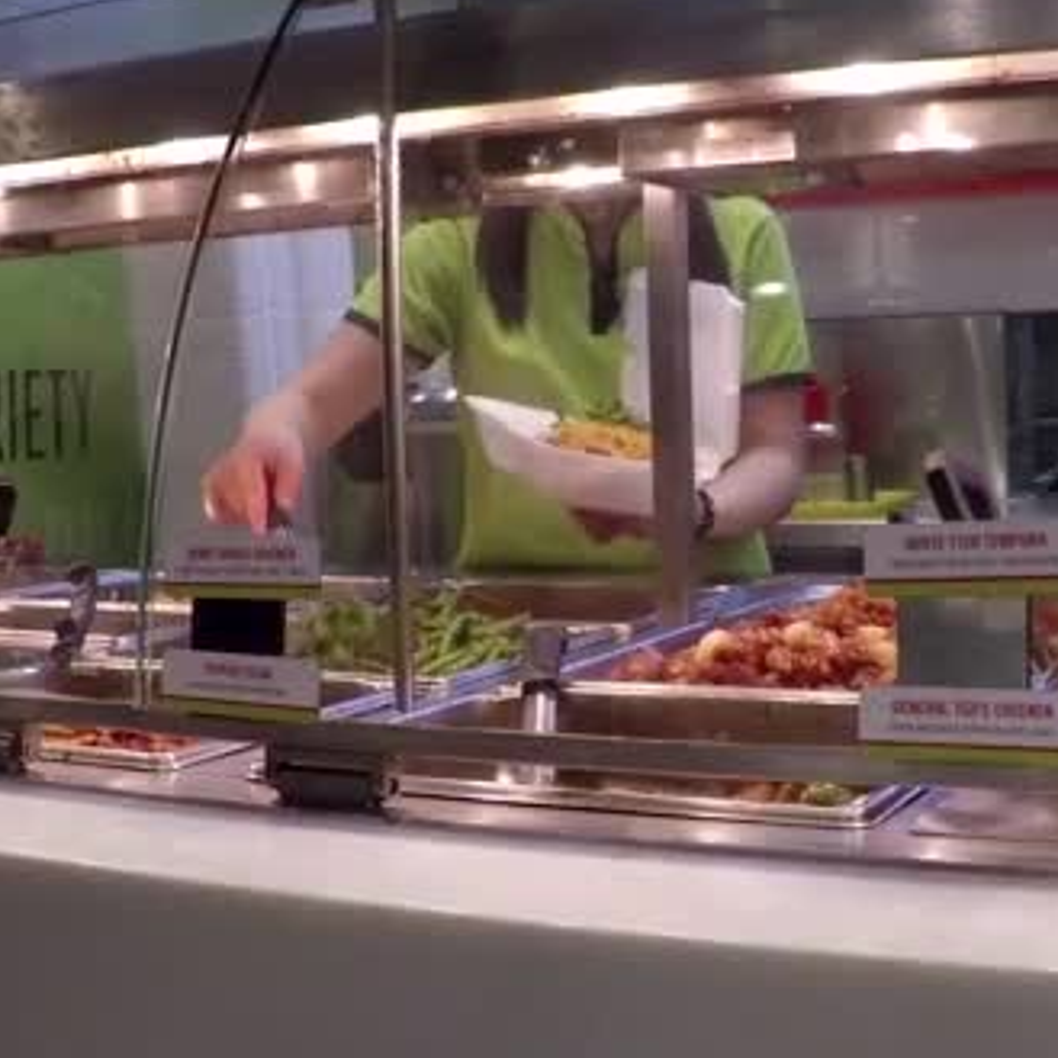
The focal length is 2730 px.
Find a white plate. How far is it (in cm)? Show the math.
Location: (561, 464)
Edges: (464, 403), (705, 480)
Span in the image = sqrt((705 - 464)^2 + (480 - 403)^2) = 253 px
Actual span: about 21.6 cm
Distance = focal length * actual span / span in the image = 2730 * 21.6 / 253 = 233.1 cm
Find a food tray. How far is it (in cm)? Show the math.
Location: (654, 799)
Edges: (403, 786), (905, 805)
Span in the image = sqrt((905 - 403)^2 + (805 - 786)^2) = 502 px
Actual span: about 31.3 cm
Distance = focal length * actual span / span in the image = 2730 * 31.3 / 502 = 170.2 cm
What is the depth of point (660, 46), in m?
1.74
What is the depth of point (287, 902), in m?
1.62
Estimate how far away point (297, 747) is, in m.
1.77
